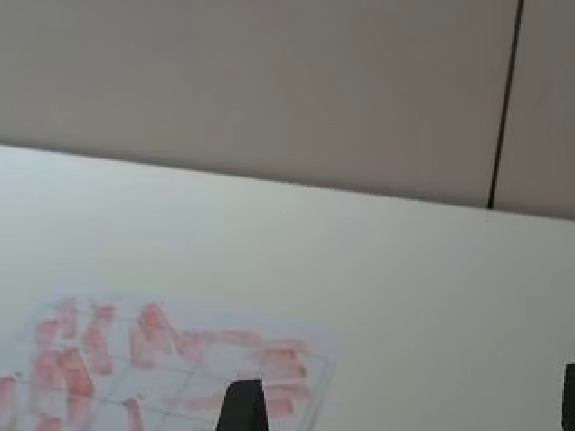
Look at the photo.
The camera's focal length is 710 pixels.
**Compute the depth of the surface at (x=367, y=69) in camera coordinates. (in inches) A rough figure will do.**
From where the picture was taken, the surface at (x=367, y=69) is about 21 inches away.

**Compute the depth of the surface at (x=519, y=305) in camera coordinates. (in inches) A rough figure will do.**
From where the picture was taken, the surface at (x=519, y=305) is about 19 inches away.

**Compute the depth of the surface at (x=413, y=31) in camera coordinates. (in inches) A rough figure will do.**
From where the picture was taken, the surface at (x=413, y=31) is about 20 inches away.

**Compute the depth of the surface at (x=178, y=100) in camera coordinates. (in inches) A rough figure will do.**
From where the picture was taken, the surface at (x=178, y=100) is about 24 inches away.

